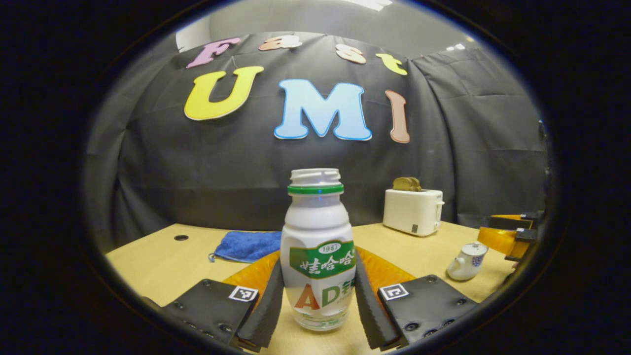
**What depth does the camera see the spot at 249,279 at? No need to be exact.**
about 8 cm

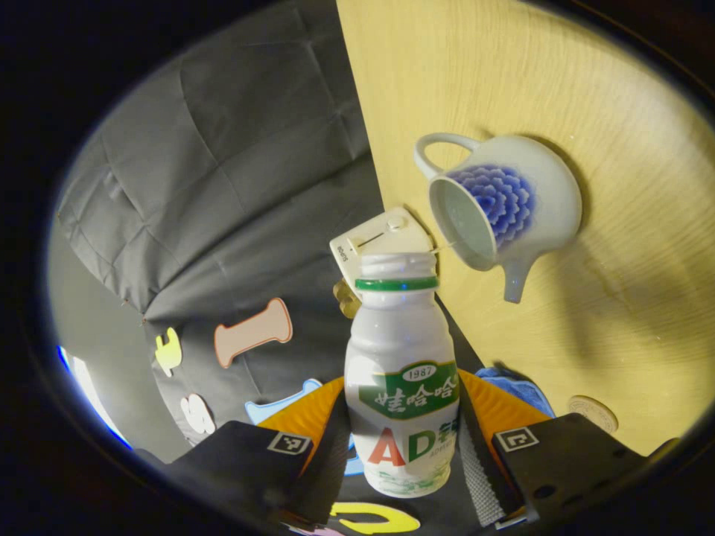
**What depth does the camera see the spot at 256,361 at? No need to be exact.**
about 58 cm

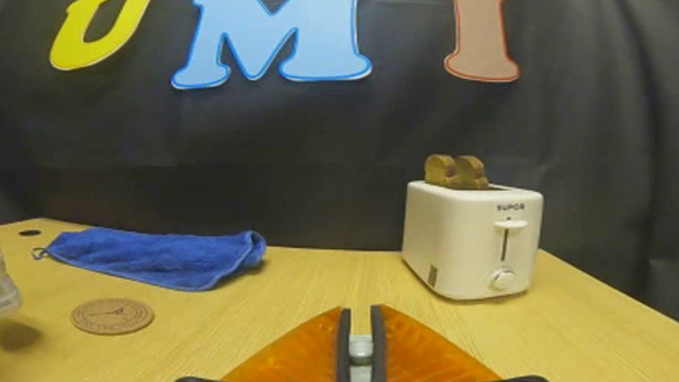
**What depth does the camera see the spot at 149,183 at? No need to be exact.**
about 60 cm

